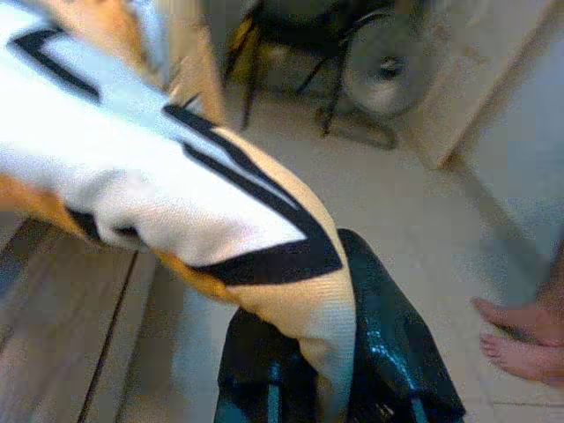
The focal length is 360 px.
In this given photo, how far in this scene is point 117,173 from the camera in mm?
63

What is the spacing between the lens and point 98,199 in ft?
0.210

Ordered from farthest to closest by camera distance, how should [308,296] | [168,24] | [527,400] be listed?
[527,400] → [168,24] → [308,296]

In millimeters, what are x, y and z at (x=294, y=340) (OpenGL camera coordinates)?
(2, -22, -61)

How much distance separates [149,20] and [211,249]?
0.449m

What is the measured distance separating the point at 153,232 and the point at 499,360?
3.551 ft

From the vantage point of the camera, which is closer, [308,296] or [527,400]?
[308,296]

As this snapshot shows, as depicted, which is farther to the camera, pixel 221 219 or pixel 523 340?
pixel 523 340

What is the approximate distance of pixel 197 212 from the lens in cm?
6.0

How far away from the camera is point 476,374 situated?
0.858 m

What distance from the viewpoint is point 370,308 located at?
2.38 inches

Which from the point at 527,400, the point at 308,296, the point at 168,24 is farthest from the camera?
the point at 527,400

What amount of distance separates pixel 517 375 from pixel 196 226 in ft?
3.613

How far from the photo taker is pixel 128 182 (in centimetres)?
6.2

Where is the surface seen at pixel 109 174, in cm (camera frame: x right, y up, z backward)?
(-3.1, 0.6, -6.3)

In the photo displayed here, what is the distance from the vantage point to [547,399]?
2.837 feet

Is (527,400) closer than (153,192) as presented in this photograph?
No

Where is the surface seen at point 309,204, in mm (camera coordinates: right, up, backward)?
(5, 1, -66)

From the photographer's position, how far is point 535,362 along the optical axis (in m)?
0.877

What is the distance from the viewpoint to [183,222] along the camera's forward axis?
0.061 m

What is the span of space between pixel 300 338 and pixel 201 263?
0.82 inches

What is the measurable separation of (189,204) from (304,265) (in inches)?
0.85
